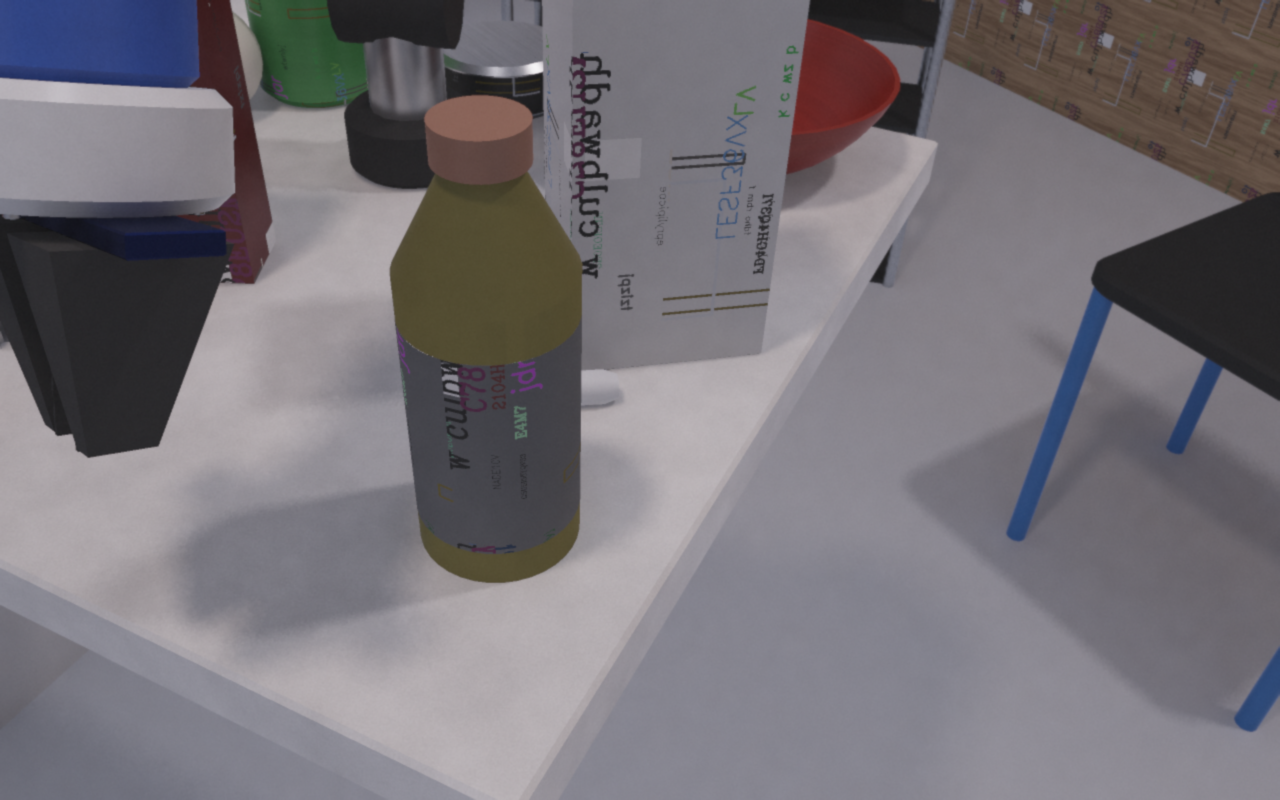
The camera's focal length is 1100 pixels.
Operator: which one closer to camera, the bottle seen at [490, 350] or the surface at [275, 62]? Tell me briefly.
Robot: Going with the bottle seen at [490, 350].
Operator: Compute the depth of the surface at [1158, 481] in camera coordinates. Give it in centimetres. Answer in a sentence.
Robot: It's 172.9 cm away.
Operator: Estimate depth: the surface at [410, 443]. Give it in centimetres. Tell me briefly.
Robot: 36.9 cm.
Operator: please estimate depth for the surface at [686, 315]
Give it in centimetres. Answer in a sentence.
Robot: It's roughly 47.5 cm from the lens.
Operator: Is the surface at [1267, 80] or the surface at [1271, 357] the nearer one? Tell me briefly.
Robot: Should be the surface at [1271, 357].
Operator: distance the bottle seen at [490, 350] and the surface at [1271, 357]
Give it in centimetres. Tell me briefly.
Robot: Looks like 115.0 cm.
